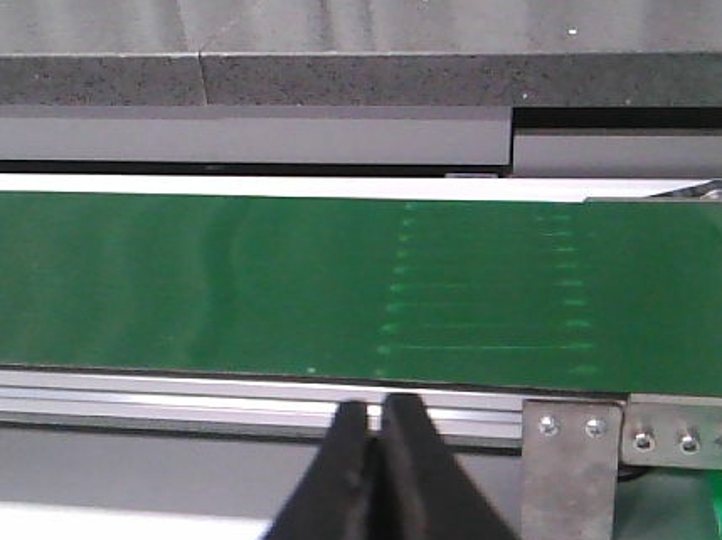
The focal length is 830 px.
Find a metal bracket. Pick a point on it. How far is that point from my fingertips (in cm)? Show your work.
Where the fingertips would meet: pixel (392, 461), depth ≈ 11.7 cm
Metal bracket: pixel (579, 470), depth ≈ 30.1 cm
Ahead = object depth − fingertip depth = 30.1 − 11.7 = 18.4 cm
Right of the fingertips ≈ 7.2 cm
Down from the fingertips ≈ 5.3 cm
Distance = √(ahead² + right² + down²) = √(18.4² + 7.2² + 5.3²) = 20.5 cm
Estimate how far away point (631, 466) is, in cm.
31.9
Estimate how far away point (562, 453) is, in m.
0.298
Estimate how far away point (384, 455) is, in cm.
9.5
